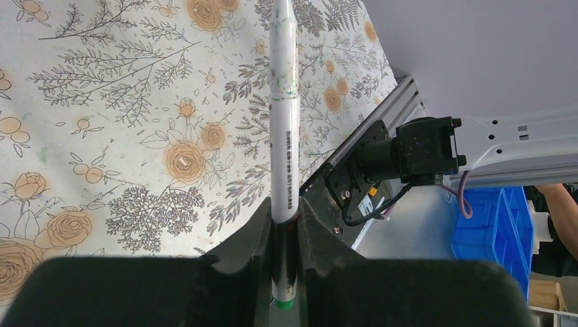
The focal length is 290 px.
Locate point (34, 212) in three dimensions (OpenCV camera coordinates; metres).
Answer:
(-0.181, 0.033, 0.206)

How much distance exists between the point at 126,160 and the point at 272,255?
197 millimetres

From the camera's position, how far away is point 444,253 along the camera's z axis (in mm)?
653

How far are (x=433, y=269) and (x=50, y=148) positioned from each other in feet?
0.884

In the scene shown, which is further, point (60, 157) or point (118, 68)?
point (118, 68)

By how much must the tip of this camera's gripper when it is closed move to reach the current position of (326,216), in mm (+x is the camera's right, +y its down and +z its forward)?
(52, 50, 256)

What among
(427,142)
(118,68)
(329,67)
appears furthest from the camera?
(329,67)

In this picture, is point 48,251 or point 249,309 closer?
point 249,309

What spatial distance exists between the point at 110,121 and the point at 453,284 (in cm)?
27.8

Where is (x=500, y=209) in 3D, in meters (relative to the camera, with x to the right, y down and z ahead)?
(0.532, 0.110, 0.734)

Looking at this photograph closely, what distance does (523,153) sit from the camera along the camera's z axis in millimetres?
328

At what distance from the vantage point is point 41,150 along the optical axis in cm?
21.3

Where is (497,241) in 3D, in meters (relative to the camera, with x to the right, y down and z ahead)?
(0.536, 0.196, 0.752)

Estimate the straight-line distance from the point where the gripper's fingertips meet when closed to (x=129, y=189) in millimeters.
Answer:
168

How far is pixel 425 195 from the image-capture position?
631 mm

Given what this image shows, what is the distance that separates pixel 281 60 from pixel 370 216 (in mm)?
358

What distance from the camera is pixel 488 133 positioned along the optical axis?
1.126 ft

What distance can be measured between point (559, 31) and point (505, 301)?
0.682m

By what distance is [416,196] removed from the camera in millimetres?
598

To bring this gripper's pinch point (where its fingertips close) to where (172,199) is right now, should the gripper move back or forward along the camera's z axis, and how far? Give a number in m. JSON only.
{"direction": "forward", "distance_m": 0.123}

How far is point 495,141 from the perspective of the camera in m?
0.339

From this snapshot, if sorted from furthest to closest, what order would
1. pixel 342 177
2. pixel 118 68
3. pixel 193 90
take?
pixel 342 177
pixel 193 90
pixel 118 68

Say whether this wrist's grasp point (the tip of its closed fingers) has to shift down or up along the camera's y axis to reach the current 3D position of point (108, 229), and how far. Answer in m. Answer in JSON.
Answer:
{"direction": "down", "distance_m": 0.032}

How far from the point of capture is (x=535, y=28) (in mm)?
510

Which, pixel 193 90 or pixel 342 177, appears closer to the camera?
pixel 193 90

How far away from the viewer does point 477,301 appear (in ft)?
0.103

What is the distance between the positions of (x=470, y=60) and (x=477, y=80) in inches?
1.77
